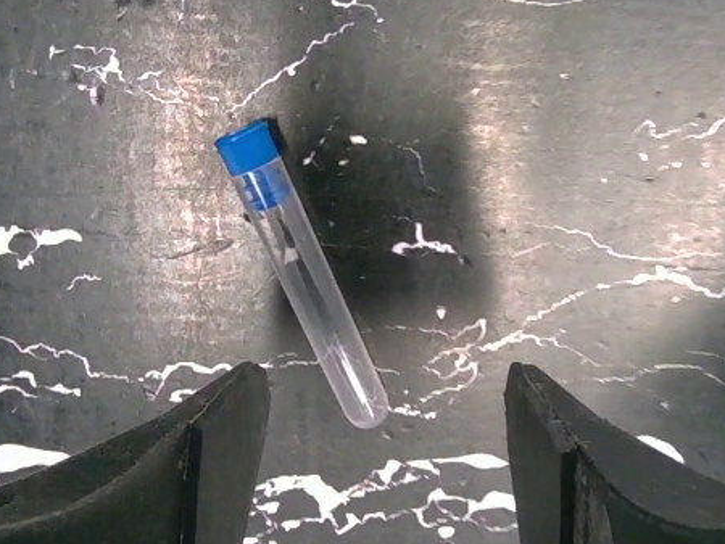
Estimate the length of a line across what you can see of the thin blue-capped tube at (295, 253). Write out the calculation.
Actual span: about 8.3 cm
Opposite edges: (240, 130), (373, 425)
Span in the image = sqrt((373 - 240)^2 + (425 - 130)^2) = 324 px
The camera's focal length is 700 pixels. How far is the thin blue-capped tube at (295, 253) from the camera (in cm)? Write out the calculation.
Distance from the camera = focal length * actual span / span in the image = 700 * 8.3 / 324 = 17.9 cm
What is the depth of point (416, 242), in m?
0.182
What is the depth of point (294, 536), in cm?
21.1
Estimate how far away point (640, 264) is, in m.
0.188
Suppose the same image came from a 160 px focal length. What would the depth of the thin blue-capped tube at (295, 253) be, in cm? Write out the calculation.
Distance from the camera = focal length * actual span / span in the image = 160 * 8.3 / 324 = 4.1 cm
